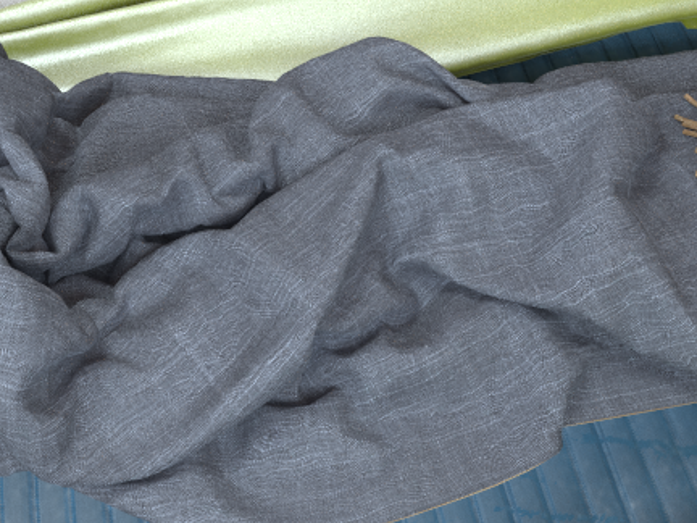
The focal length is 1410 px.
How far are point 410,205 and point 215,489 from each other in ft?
0.83

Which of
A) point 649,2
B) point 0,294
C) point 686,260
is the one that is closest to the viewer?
point 0,294

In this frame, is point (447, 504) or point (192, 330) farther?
point (447, 504)

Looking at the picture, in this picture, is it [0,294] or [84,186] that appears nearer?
[0,294]

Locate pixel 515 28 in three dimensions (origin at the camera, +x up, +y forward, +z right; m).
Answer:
(0.21, 1.26, 0.15)

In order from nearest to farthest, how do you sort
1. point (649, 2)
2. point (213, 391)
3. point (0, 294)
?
point (0, 294)
point (213, 391)
point (649, 2)

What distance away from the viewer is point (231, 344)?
1033mm

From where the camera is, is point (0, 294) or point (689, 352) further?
point (689, 352)

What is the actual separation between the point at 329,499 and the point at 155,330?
164 millimetres

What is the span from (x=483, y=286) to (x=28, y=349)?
13.2 inches

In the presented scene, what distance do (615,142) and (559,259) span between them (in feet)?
0.34

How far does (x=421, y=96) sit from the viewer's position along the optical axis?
1.16 meters

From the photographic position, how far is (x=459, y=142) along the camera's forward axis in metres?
1.10

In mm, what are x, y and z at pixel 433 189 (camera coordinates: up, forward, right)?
(55, 1096, 64)

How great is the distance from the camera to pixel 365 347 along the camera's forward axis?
1.05 metres

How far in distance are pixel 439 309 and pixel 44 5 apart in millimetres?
485

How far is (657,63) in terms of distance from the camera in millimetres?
1269

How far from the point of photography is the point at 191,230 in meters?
1.13

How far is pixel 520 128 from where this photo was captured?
113 cm

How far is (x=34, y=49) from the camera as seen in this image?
1.28 m

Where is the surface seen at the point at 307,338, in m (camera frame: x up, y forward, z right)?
(-0.05, 1.00, -0.03)

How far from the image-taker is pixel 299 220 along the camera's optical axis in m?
1.07

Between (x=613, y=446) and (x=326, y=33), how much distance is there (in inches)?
16.7
